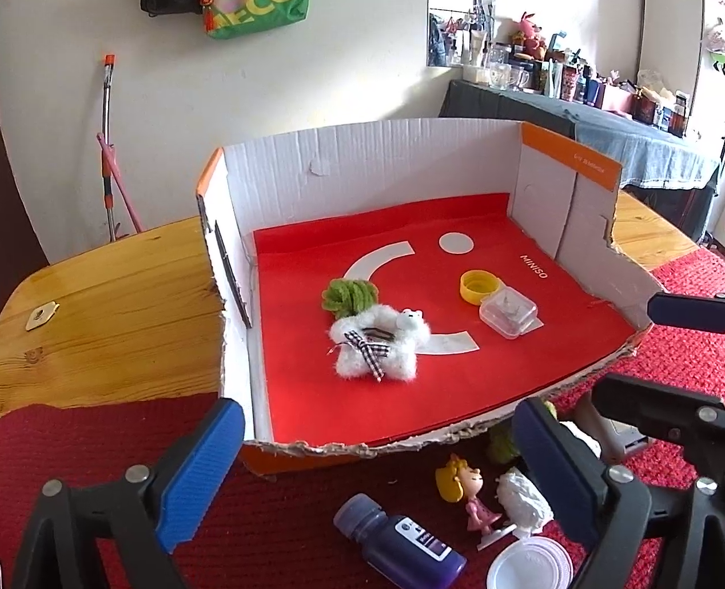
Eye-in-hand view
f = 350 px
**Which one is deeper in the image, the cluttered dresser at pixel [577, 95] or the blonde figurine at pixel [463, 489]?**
Farther: the cluttered dresser

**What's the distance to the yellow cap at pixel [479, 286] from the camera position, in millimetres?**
It's 260 mm away.

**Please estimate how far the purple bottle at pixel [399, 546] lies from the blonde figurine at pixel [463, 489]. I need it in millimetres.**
Somewhere around 42 mm.

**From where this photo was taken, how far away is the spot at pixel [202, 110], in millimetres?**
That's 1011 mm.

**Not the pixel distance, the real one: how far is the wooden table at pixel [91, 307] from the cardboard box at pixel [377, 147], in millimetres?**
Roughly 323 mm in a straight line.

